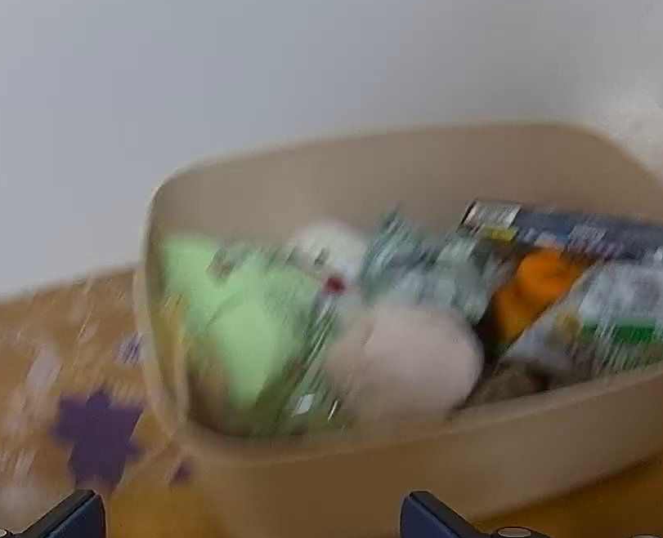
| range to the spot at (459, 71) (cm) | 44.5 |
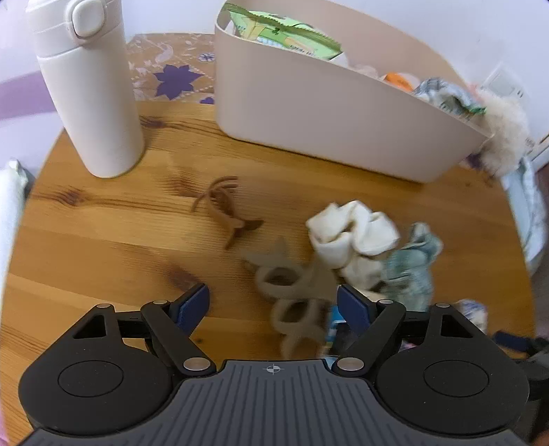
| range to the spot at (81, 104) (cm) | 12.5 |
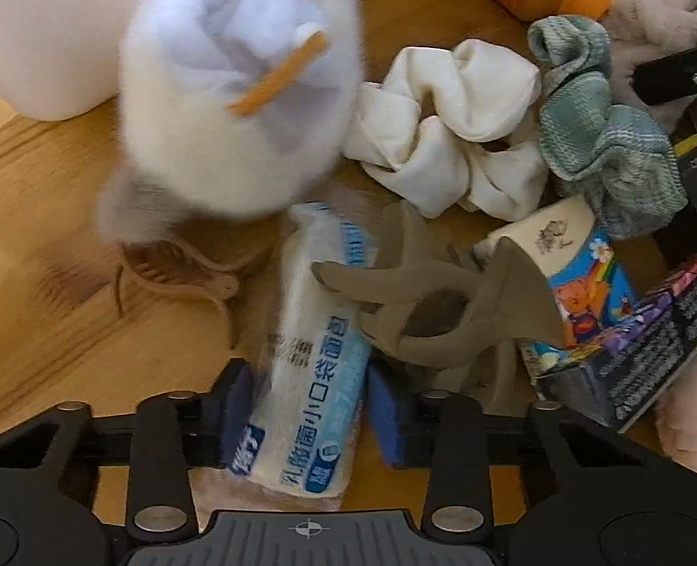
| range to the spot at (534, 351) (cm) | 16.3 |
